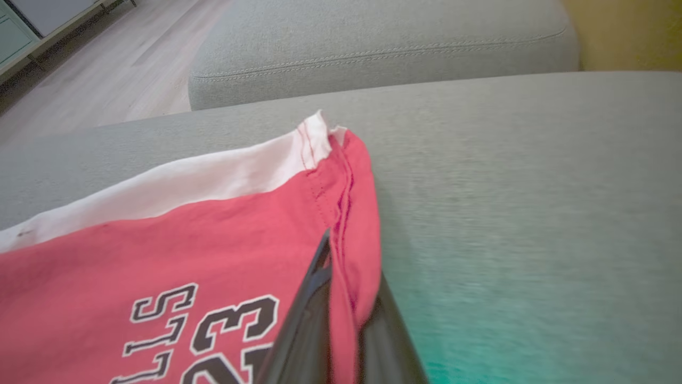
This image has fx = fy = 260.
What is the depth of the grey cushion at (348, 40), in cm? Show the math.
True size: about 50.1 cm
Edge pixels: (196, 57), (567, 18)
Size in the image = sqrt((567 - 196)^2 + (57 - 18)^2) = 373 px
Depth = focal length * true size / size in the image = 260 * 50.1 / 373 = 34.9 cm
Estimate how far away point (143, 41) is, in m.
1.54
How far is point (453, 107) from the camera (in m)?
0.18
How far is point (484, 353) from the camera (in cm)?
9.2
